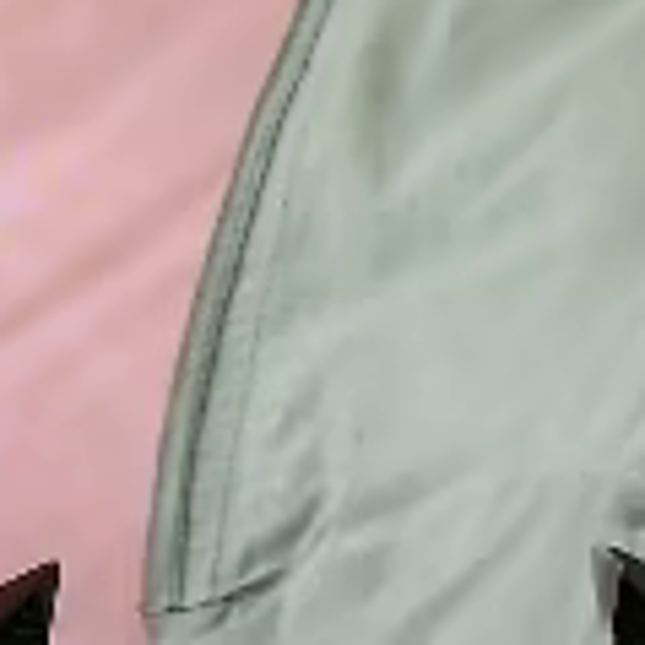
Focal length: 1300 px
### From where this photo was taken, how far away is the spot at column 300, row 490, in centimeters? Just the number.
33.3

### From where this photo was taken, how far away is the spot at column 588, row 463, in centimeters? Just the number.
42.0

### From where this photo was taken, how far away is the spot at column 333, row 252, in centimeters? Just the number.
30.1

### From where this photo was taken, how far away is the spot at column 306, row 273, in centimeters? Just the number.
30.0

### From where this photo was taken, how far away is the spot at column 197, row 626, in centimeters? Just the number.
33.4

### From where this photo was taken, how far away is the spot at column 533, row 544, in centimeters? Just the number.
41.8

